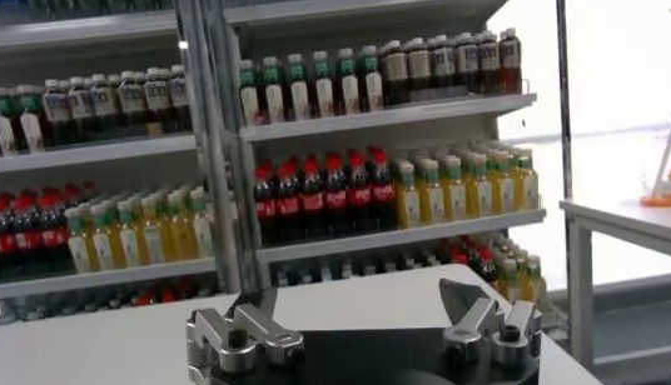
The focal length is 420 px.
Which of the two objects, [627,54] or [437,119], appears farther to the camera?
[627,54]

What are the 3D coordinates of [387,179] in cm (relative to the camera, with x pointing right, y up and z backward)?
(15.4, 3.8, -122.4)

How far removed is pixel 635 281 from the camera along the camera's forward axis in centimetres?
189.7

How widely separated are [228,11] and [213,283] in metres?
0.847

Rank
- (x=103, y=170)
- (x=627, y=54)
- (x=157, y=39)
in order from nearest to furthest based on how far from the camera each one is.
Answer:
(x=157, y=39) < (x=103, y=170) < (x=627, y=54)

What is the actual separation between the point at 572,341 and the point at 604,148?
1.072 m

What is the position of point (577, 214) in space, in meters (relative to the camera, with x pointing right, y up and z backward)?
(0.623, -0.056, -1.039)

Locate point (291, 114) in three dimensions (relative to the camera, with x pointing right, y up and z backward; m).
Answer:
(-0.130, 0.231, -1.241)

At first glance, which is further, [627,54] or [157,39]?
[627,54]

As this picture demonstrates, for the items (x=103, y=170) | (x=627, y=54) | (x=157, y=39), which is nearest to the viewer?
(x=157, y=39)

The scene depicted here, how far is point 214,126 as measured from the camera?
1.080 meters

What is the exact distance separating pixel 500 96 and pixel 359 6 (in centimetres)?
48.5

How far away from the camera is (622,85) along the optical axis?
177.8cm

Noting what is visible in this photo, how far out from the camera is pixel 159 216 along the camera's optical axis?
1.233m

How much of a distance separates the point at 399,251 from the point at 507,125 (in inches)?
24.61

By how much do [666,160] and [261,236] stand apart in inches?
40.60

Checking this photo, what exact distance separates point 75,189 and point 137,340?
0.966m

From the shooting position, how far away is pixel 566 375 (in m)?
0.380

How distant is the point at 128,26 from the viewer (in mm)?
1182

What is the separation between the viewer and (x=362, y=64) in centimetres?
122.8

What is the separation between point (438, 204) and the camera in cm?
123.5

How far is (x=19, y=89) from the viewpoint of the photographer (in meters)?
1.204
